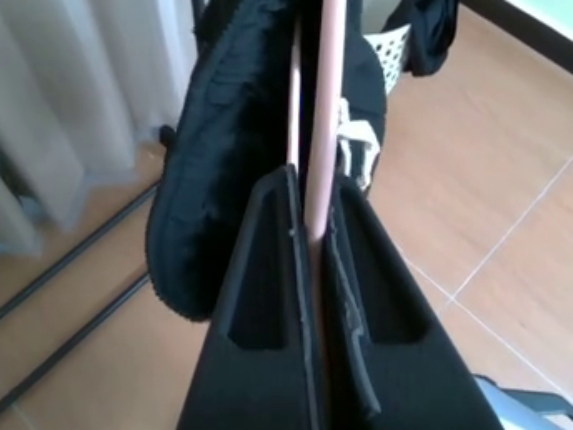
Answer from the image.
Could you check if point (427, 230) is closer to the camera than 1 metre? (Y/N) -> N
What's the distance to point (478, 60) from the camera position, in meters? -> 1.63 metres
How much is the distance from point (110, 67) to point (478, 60), in meters? -> 1.07 metres
How much distance separates the camera from point (102, 309), in meters? -> 1.19 metres
depth of point (60, 280)
Report lengths in meters. -> 1.22 metres
Tell me how far it is between point (427, 230) and point (60, 280). Report lengths in meters. -> 0.88 metres
I'd like the distance from the camera to point (145, 302). Report lengths in meters. -> 1.21 metres
If I'm looking through this camera, how far away is point (110, 67), in meters? -> 1.14 metres
